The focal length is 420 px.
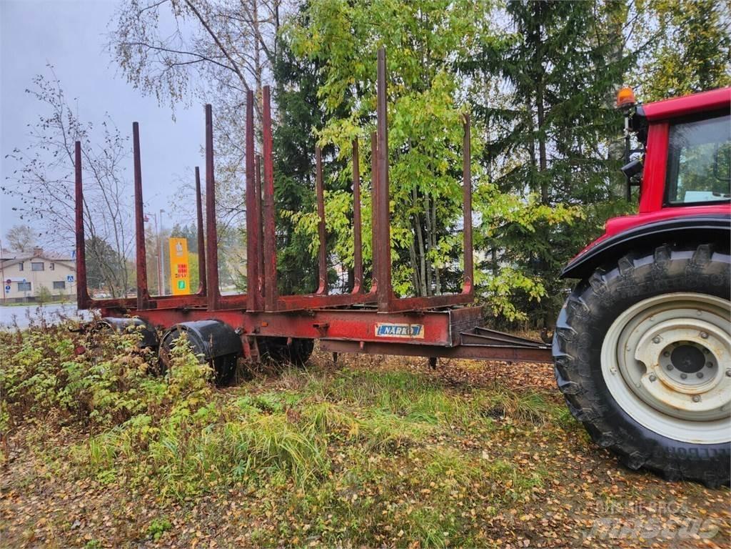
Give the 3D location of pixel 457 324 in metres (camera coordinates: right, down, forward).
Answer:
(0.77, 0.42, 3.52)

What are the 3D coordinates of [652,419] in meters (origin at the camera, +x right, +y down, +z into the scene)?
(1.69, 0.85, 2.47)

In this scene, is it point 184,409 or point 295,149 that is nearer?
point 184,409

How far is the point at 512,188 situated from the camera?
7.72 metres

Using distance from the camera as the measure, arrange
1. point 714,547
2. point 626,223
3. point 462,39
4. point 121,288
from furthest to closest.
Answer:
point 121,288
point 462,39
point 626,223
point 714,547

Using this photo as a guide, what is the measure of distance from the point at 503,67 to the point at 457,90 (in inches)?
46.2

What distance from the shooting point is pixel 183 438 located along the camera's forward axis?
2852mm

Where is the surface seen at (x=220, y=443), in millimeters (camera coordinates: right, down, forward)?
(-962, 1123, 2793)

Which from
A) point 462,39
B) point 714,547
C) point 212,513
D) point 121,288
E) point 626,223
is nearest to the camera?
point 714,547

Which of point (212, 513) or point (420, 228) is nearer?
point (212, 513)

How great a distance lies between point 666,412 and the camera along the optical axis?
2.45 metres

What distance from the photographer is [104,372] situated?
3650 millimetres

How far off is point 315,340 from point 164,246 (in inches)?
1188

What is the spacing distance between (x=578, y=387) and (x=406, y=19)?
5.60m

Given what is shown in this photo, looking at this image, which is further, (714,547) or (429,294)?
(429,294)

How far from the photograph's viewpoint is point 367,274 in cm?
888

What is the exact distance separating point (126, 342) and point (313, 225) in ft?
10.8

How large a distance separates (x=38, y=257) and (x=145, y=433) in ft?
30.1

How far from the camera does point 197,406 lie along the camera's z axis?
351cm

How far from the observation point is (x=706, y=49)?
7965 mm

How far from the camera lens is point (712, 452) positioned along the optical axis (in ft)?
7.47

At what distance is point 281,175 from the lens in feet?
31.8

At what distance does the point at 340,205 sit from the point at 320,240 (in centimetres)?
105
